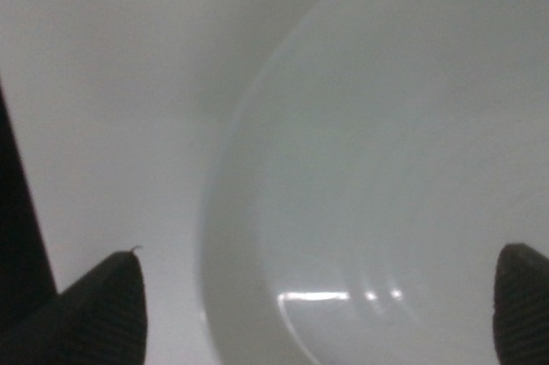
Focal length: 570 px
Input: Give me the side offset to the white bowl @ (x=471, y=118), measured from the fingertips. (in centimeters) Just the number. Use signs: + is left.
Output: -3.9
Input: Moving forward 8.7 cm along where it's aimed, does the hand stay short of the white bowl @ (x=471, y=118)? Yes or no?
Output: No.
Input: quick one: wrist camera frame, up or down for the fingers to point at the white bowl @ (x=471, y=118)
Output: up
